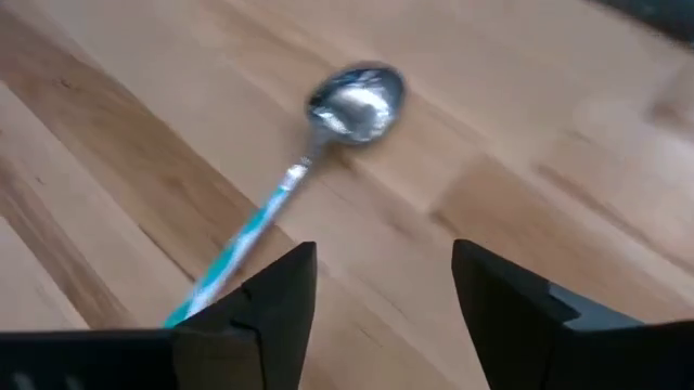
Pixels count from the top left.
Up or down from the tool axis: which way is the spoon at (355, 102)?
up

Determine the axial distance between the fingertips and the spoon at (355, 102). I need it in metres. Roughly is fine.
~0.07 m

